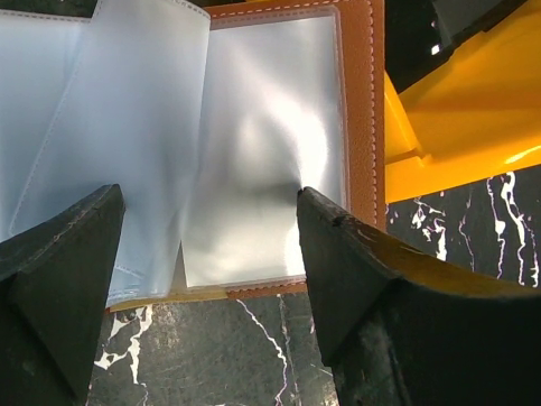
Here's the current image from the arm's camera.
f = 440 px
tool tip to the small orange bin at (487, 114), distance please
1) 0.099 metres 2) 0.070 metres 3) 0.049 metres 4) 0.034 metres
1) 0.099 metres
